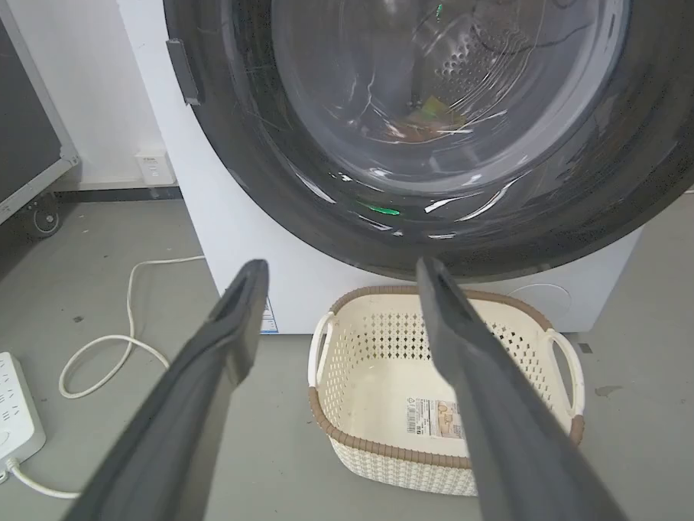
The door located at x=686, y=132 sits 33.4 centimeters from the camera.
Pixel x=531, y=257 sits 42.4 centimeters from the camera.
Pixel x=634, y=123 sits 35.6 centimeters from the camera.
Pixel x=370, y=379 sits 61.4 centimeters from the camera.
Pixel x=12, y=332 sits 77.5 centimeters from the camera.
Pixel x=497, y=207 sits 43.1 centimeters from the camera.
